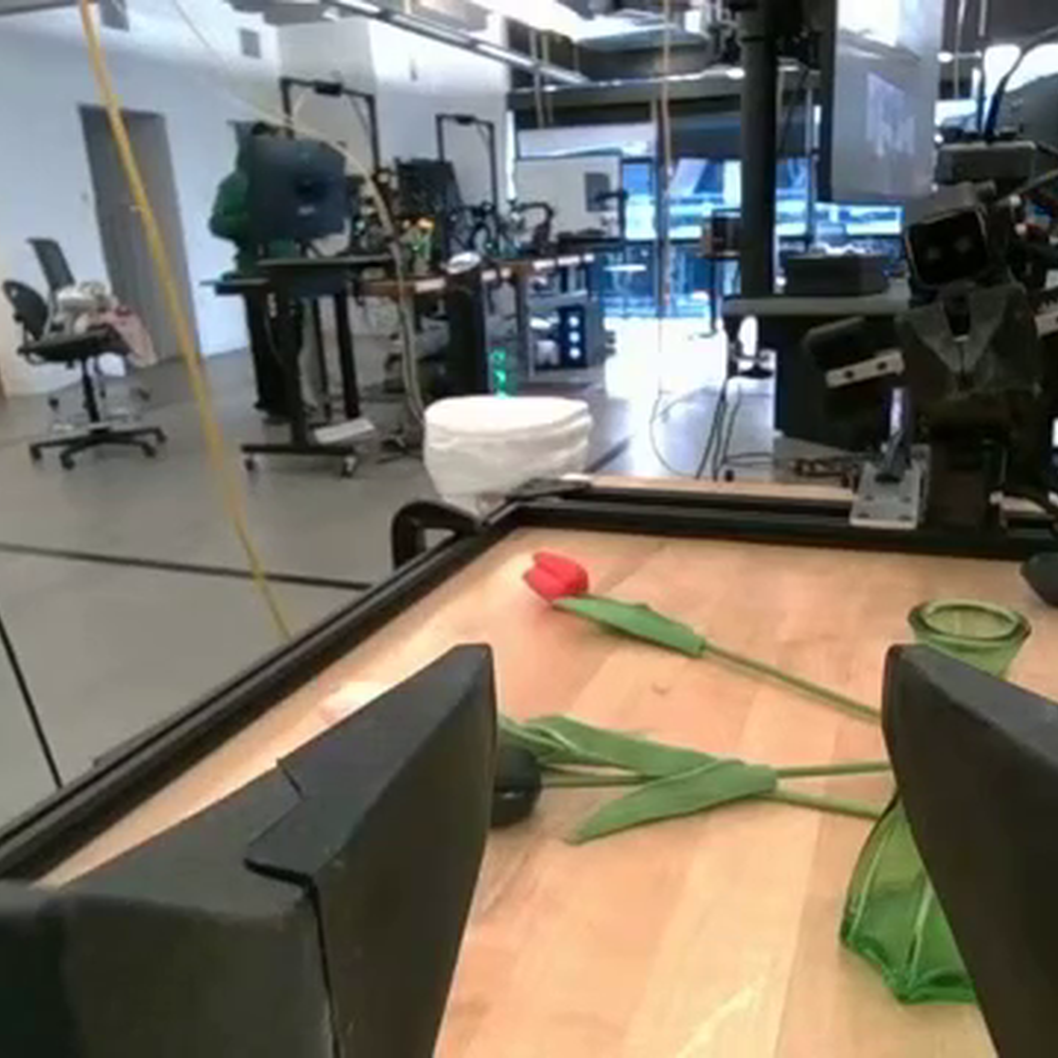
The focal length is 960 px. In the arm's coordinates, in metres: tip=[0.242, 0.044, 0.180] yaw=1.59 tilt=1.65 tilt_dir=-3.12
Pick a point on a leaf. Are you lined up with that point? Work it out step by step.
Leaf: at (721, 783)
Spot straight below the gripper: below the image
Offset right in the image ≈ 0.034 m
Offset up in the image ≈ 0.288 m
Image right, in the arm's axes = (cos(yaw), sin(yaw)) = (cos(1.59), sin(1.59)) = (-0.019, 1.000)
Image up, in the arm's axes = (-sin(yaw), cos(yaw)) = (-1.000, -0.019)
Move = offset right × image right + offset up × image up = 0.034 × (-0.019, 1.000) + 0.288 × (-1.000, -0.019) = (-0.289, 0.029) m
Target = tip + move = (0.242, 0.044) + (-0.289, 0.029) = (-0.047, 0.073) m
Distance to move = √((-0.289)² + 0.029²) = 0.290 m
Lined up (within 0.02 m)? 0.290 ≥ 0.02, so no
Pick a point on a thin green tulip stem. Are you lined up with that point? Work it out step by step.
Thin green tulip stem: at (818, 692)
Spot straight below the gripper: below the image
Offset right in the image ≈ 0.096 m
Offset up in the image ≈ 0.382 m
Image right, in the arm's axes = (cos(yaw), sin(yaw)) = (cos(1.59), sin(1.59)) = (-0.019, 1.000)
Image up, in the arm's axes = (-sin(yaw), cos(yaw)) = (-1.000, -0.019)
Move = offset right × image right + offset up × image up = 0.096 × (-0.019, 1.000) + 0.382 × (-1.000, -0.019) = (-0.384, 0.089) m
Target = tip + move = (0.242, 0.044) + (-0.384, 0.089) = (-0.142, 0.133) m
Distance to move = √((-0.384)² + 0.089²) = 0.394 m
Lined up (within 0.02 m)? 0.394 ≥ 0.02, so no
